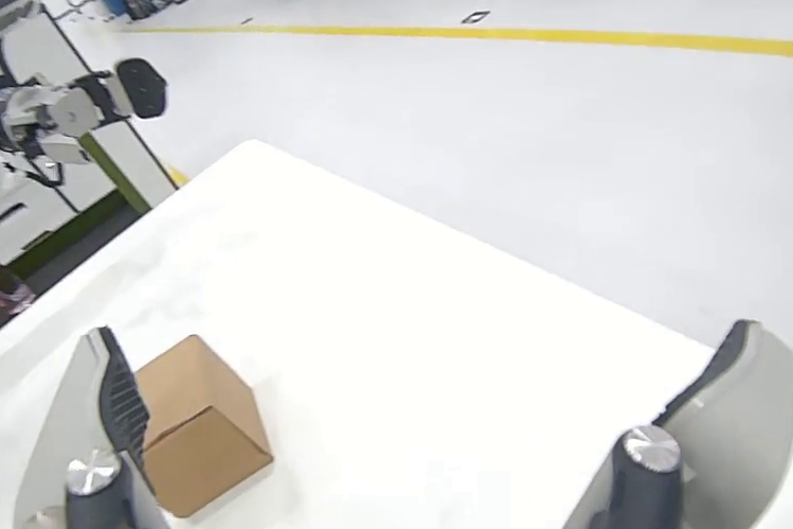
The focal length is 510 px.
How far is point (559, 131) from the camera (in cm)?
154.4
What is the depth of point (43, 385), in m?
0.561
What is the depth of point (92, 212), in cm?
116.6
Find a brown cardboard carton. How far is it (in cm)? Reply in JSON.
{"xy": [204, 433], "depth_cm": 33.9}
